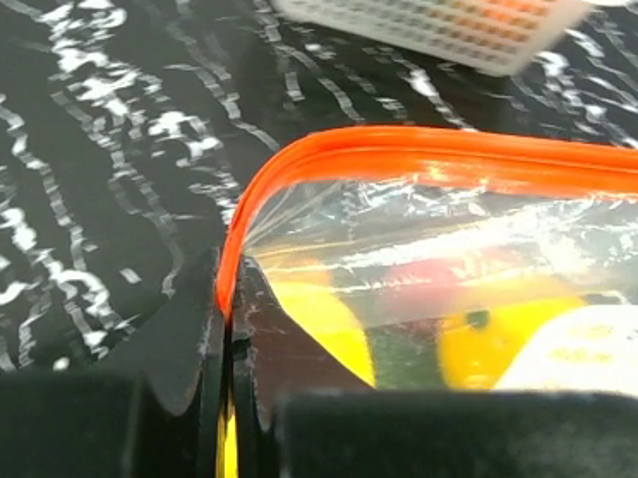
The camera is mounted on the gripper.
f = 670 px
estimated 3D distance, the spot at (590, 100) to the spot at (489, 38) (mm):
110
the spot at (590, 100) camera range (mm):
534
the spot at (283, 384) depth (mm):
81
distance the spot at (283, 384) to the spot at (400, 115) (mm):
408
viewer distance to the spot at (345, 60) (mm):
491
